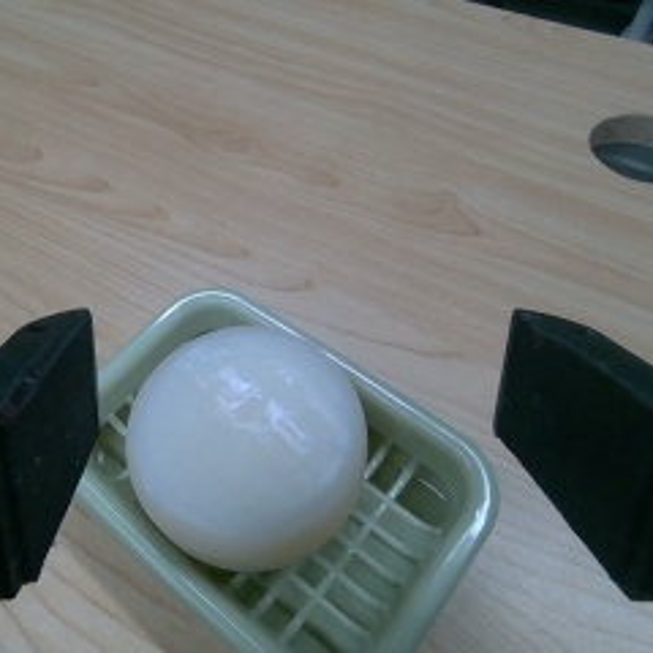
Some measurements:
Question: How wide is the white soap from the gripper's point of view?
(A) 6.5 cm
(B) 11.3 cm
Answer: A

